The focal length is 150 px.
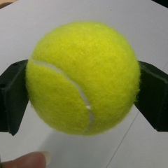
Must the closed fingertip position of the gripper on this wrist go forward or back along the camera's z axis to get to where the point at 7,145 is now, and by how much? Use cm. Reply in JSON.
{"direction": "forward", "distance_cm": 5.3}

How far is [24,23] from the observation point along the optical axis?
0.869 feet

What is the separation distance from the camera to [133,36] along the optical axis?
11.81 inches

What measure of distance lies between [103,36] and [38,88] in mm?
45

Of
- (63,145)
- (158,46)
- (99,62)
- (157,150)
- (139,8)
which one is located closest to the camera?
(99,62)

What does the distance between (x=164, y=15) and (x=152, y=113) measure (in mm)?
344

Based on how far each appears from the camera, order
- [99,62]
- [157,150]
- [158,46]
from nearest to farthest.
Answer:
[99,62]
[157,150]
[158,46]

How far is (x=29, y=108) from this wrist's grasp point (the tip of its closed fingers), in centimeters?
10.8

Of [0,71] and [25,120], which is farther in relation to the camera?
[0,71]

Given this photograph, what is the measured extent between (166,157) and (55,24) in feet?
0.866

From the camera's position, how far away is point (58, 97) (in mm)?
80

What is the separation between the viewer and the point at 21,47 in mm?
235

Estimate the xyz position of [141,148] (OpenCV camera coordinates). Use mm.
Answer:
(70, 78, 191)

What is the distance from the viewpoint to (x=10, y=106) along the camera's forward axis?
0.075 meters

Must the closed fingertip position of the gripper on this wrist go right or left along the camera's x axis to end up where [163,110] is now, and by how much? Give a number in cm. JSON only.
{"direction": "right", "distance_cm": 4.8}

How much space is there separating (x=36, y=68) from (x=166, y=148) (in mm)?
194

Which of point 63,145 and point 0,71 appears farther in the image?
point 0,71

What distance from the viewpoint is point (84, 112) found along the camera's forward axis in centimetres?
8.0

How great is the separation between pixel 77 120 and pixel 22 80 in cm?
4.2

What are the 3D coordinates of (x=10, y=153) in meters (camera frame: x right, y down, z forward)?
(-0.080, 0.076, 0.157)

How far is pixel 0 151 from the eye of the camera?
156mm

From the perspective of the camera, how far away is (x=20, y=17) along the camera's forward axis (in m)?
0.272

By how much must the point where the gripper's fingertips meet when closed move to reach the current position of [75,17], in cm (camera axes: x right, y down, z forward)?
(-1.2, -12.7, 19.0)

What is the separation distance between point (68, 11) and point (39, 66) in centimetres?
26.1

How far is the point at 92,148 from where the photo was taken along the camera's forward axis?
179 mm

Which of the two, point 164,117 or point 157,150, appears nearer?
point 164,117

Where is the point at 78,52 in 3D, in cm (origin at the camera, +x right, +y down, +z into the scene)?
(-0.3, -1.5, 7.6)
